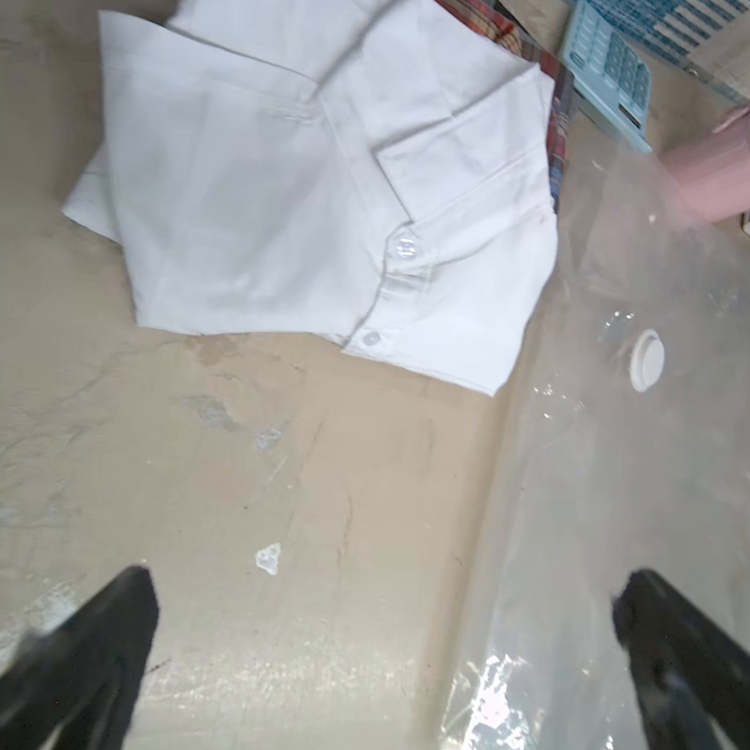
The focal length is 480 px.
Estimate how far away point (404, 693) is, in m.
0.323
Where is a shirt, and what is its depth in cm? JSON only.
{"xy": [311, 205], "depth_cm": 28.7}
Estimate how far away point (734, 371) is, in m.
0.531
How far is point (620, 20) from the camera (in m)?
0.551
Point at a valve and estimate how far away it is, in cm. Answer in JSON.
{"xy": [645, 357], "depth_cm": 47.2}
